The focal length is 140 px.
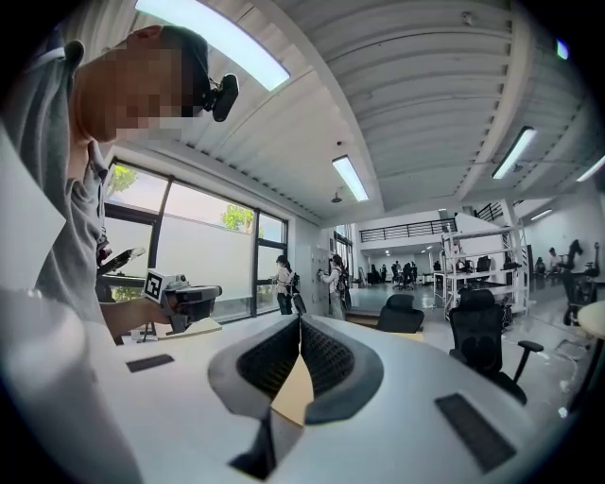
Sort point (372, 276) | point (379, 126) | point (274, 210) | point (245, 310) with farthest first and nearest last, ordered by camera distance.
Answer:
point (372, 276) → point (274, 210) → point (245, 310) → point (379, 126)

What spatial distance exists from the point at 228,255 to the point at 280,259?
977 millimetres

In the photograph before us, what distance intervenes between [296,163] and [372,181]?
49.84 inches

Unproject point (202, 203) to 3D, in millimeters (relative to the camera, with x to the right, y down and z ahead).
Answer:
(-1593, -674, 2009)

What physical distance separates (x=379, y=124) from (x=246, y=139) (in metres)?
1.61

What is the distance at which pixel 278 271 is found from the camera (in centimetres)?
271.9

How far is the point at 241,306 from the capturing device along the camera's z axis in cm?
244.3

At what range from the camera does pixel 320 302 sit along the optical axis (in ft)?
10.43

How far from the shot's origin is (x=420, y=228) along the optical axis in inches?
164.73

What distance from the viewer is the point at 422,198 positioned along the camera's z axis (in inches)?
105.46

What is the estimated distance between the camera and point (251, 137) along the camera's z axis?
58.23 inches

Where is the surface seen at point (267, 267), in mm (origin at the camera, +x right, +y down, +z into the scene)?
(-721, 483, 2962)

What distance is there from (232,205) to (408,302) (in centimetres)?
293.0

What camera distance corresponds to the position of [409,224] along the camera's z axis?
4404 millimetres

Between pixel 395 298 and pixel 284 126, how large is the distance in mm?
2222

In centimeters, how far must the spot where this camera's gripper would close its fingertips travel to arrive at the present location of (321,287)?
333.9

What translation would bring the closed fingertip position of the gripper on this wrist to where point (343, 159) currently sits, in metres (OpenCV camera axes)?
(0.490, -1.031, 1.344)

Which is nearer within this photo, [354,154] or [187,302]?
[187,302]

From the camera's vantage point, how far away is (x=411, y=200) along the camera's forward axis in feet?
9.46

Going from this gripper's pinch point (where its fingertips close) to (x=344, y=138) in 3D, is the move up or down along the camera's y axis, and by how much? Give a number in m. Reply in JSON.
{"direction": "up", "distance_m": 1.385}

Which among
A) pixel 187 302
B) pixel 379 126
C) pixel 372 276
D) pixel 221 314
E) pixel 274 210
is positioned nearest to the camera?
pixel 187 302

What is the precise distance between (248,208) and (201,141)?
147.8cm

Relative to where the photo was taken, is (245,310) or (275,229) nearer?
(245,310)

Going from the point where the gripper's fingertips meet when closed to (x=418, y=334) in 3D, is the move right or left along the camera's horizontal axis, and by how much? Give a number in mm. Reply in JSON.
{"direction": "right", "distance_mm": 918}

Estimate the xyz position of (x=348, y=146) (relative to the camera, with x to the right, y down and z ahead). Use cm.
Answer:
(62.9, -131.0, 163.9)

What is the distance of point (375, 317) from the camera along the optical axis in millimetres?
2745
